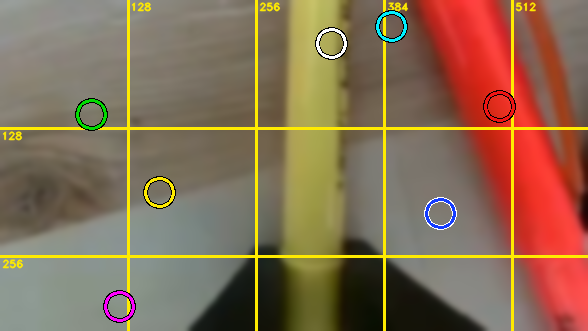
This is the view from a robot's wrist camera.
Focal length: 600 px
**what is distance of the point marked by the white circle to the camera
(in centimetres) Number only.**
9

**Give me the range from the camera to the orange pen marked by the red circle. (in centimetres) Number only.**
9

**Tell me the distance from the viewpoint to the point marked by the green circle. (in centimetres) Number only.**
10

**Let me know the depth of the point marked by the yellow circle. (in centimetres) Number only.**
10

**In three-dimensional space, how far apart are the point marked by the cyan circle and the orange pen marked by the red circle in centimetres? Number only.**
2

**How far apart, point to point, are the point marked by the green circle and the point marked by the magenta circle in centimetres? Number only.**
4

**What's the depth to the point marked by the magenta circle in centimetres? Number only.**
11

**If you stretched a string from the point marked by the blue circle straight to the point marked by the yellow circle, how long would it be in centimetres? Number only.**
5

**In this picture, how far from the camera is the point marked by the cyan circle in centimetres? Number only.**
10

